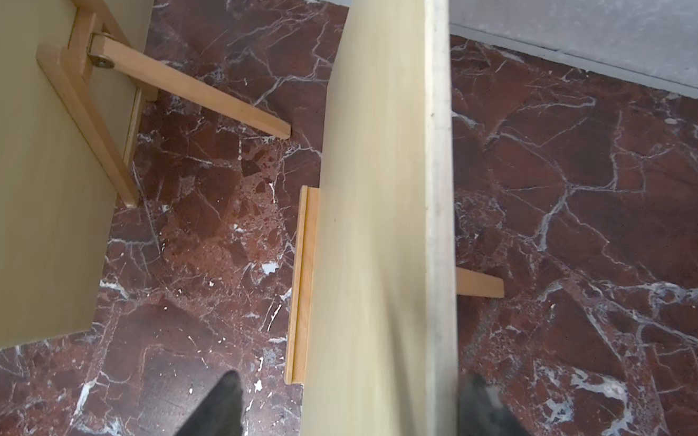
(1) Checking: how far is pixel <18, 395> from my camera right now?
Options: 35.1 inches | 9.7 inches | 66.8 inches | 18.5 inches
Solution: 18.5 inches
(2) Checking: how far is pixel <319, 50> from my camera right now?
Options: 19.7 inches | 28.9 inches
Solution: 19.7 inches
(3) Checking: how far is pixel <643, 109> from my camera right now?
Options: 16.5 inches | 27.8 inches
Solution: 16.5 inches
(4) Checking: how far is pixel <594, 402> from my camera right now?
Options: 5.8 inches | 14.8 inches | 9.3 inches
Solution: 14.8 inches
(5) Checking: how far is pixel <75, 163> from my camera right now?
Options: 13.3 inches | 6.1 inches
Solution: 13.3 inches
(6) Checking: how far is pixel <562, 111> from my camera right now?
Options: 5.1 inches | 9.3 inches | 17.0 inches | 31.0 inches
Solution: 17.0 inches
